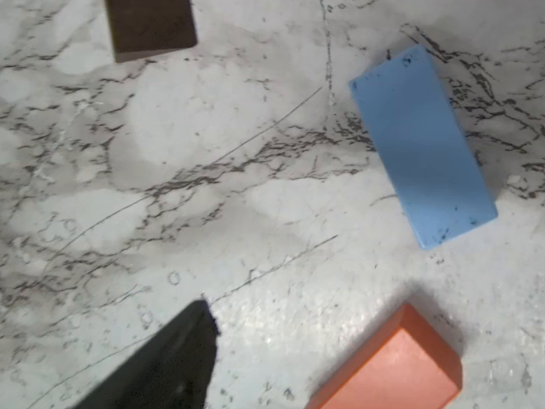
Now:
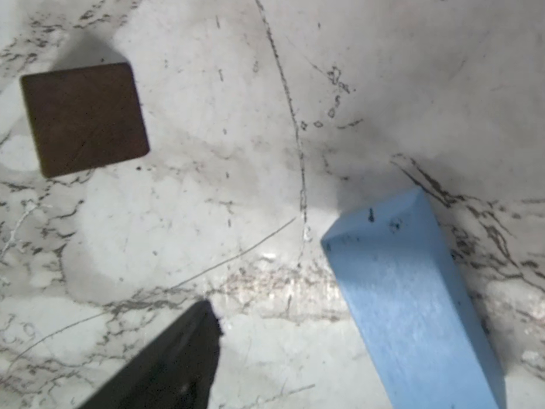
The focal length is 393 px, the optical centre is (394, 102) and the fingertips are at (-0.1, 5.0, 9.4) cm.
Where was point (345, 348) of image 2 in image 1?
[363, 197]
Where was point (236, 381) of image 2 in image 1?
[267, 244]
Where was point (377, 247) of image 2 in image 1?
[394, 81]
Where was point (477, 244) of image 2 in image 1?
[469, 90]
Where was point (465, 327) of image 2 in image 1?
[467, 146]
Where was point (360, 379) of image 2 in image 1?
[376, 223]
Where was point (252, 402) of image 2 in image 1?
[280, 262]
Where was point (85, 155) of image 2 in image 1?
[148, 38]
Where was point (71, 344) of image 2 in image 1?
[111, 233]
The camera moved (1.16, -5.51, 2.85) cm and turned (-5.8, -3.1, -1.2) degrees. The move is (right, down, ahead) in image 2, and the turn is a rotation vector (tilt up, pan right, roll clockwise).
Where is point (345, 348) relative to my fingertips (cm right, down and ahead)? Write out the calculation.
Same point in image 1: (363, 197)
Lens distortion: small
With the camera's turn undone = (363, 197) rotated by (5.8, 3.1, 1.2) degrees = (383, 155)
Shift in y = 155 - 348 = -193 px
Pixels from centre = 155 - 102 = 53 px
Depth = (focal length * move down - pixels from centre * move ahead) / shift = (393 * (-5.51) - 53 * 2.85) / (-193) = (-2165.43 - 151.05) / (-193) = -2316.48 / (-193) = 12.0 cm
Right of the camera ~ -1.5 cm
Down from the camera ~ 7.0 cm
Offset = (right, down, depth) - fingertips = (-1.5, 7.0, 12.0) - (-0.1, 5.0, 9.4) = (-1.4, 2.0, 2.6) cm
Would the fingertips close on that exact spot? no
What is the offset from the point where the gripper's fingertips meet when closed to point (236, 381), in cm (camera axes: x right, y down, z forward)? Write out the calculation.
Same point in image 1: (267, 244)
Lens distortion: small
With the camera's turn undone = (267, 244) rotated by (5.8, 3.1, 1.2) degrees = (291, 196)
Shift in y = 196 - 381 = -185 px
Pixels from centre = 196 - 102 = 94 px
Depth = (focal length * move down - pixels from centre * move ahead) / shift = (393 * (-5.51) - 94 * 2.85) / (-185) = (-2165.43 - 267.9) / (-185) = -2433.33 / (-185) = 13.2 cm
Right of the camera ~ -5.3 cm
Down from the camera ~ 8.8 cm
Offset = (right, down, depth) - fingertips = (-5.3, 8.8, 13.2) - (-0.1, 5.0, 9.4) = (-5.2, 3.8, 3.8) cm
Would the fingertips close on that exact spot? no
